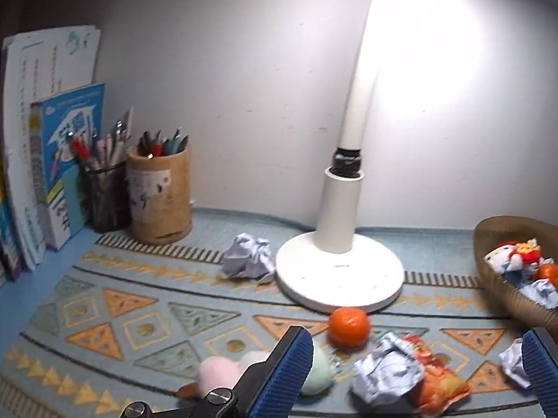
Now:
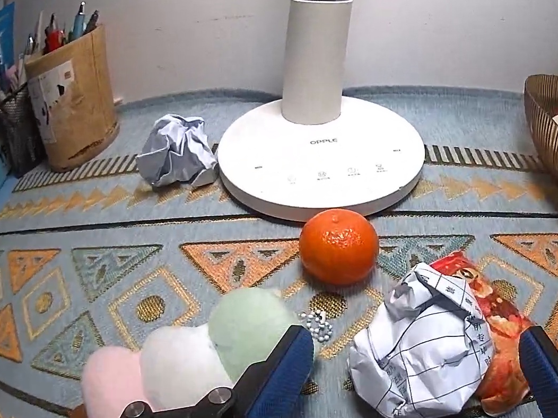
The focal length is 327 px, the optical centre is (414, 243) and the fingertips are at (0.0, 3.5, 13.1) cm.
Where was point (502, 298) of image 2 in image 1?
[436, 358]
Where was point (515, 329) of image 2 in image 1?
[439, 372]
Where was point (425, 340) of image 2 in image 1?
[387, 365]
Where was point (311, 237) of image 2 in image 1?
[334, 320]
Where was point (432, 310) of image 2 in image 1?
[392, 353]
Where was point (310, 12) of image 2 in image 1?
[337, 183]
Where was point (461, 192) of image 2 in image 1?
[425, 303]
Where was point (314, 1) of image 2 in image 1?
[340, 177]
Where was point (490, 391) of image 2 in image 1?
[423, 402]
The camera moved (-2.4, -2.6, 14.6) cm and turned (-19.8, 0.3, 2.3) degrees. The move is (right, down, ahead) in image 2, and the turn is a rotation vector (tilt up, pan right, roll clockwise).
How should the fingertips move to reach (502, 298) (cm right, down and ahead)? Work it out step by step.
Match in image 1: (436, 358)
Lens distortion: small
Without the rotation = (436, 358) rotated by (19.8, -0.3, -2.3) degrees = (435, 240)
Parallax in x = 435 - 502 = -67 px
Pixels from centre = 435 - 414 = 21 px
Depth = (focal length * move right - pixels from centre * move ahead) / parallax = (327 * (-2.4) - 21 * 14.6) / (-67) = (-784.8 - 306.6) / (-67) = -1091.4 / (-67) = 16.3 cm
Right of the camera: about 4.5 cm
Down from the camera: about 2.9 cm
Offset = (right, down, depth) - fingertips = (4.5, 2.9, 16.3) - (0.0, 3.5, 13.1) = (4.5, -0.6, 3.2) cm
If I closed now, would that point be between the fingertips? no
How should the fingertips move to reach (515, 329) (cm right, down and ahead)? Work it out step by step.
Match in image 1: (439, 372)
Lens distortion: small
Without the rotation = (439, 372) rotated by (19.8, -0.3, -2.3) degrees = (438, 252)
Parallax in x = 438 - 515 = -77 px
Pixels from centre = 438 - 414 = 24 px
Depth = (focal length * move right - pixels from centre * move ahead) / parallax = (327 * (-2.4) - 24 * 14.6) / (-77) = (-784.8 - 350.4) / (-77) = -1135.2 / (-77) = 14.7 cm
Right of the camera: about 4.9 cm
Down from the camera: about 4.2 cm
Offset = (right, down, depth) - fingertips = (4.9, 4.2, 14.7) - (0.0, 3.5, 13.1) = (4.9, 0.7, 1.6) cm
If I closed now, would that point be between the fingertips? maybe
